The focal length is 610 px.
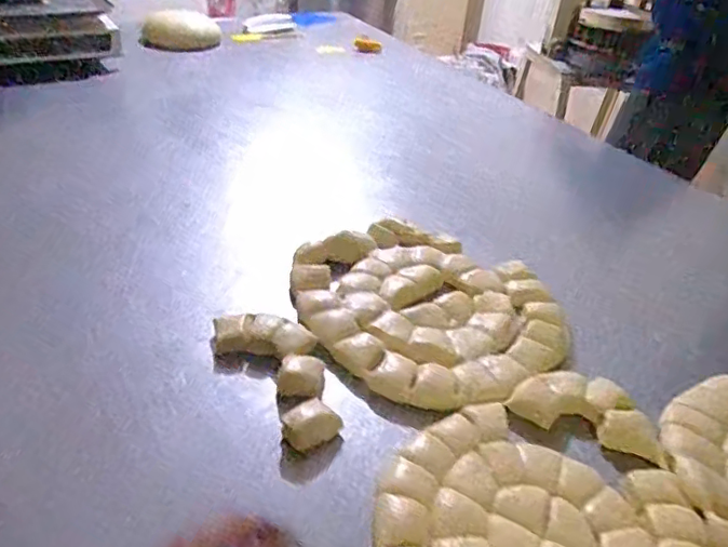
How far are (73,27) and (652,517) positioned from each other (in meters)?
1.340

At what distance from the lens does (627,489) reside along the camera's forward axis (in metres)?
0.527

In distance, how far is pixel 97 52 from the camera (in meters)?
1.277

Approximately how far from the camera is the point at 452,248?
80.9 cm

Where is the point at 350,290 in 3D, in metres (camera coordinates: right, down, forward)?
(-0.016, 0.020, 0.735)

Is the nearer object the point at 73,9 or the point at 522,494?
the point at 522,494

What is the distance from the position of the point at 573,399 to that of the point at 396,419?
0.585 feet

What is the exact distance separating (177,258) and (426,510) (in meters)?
0.920

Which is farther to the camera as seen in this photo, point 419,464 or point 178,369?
point 178,369

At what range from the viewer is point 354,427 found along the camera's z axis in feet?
1.893

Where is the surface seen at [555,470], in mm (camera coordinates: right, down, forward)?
(164, 169, 524)

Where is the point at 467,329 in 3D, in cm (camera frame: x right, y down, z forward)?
(11.5, 6.2, 68.2)

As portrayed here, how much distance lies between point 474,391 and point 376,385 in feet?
0.319

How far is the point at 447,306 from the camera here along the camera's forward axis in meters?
0.708

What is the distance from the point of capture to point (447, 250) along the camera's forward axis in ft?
2.652

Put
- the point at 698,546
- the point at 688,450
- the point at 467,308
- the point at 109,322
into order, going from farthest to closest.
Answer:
the point at 109,322 > the point at 467,308 > the point at 688,450 > the point at 698,546

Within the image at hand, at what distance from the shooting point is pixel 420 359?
2.125ft

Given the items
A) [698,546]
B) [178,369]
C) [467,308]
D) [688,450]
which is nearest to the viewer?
[698,546]

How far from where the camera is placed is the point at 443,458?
525 mm

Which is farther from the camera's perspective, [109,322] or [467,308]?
[109,322]

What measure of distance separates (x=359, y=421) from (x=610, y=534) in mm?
232

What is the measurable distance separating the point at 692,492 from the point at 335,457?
307 millimetres

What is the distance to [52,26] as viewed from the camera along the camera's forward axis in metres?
1.254
